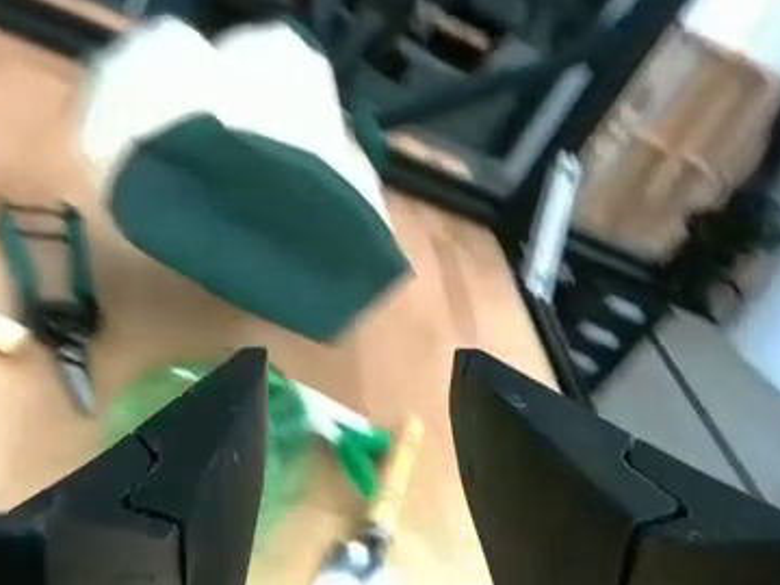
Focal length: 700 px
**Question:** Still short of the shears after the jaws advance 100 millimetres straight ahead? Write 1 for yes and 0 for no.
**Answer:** 1

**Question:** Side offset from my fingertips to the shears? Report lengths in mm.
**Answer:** 159 millimetres left

